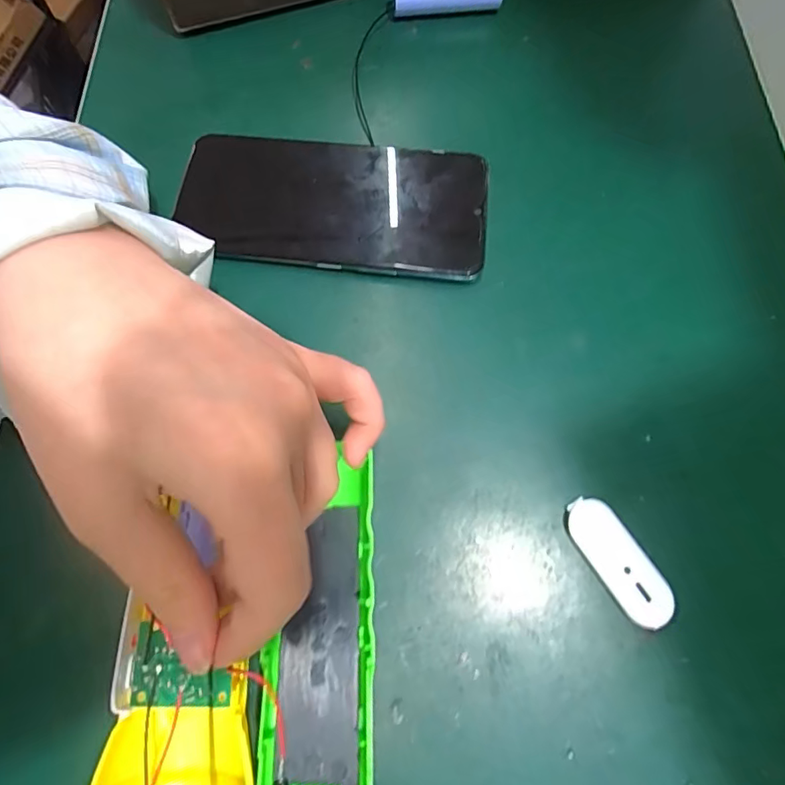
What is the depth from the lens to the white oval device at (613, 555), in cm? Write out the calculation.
Opposite edges: (574, 500), (667, 626)
Actual size across the line of sight: about 6.3 cm
Size in the image = sqrt((667 - 574)^2 + (626 - 500)^2) = 157 px
Focal length: about 480 px
Depth = focal length * actual size / size in the image = 480 * 6.3 / 157 = 19.3 cm
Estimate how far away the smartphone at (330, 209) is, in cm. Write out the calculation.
Opposite edges: (179, 191), (486, 219)
Actual size across the line of sight: about 16.1 cm
Size in the image = sqrt((486 - 179)^2 + (219 - 191)^2) = 308 px
Depth = focal length * actual size / size in the image = 480 * 16.1 / 308 = 25.1 cm
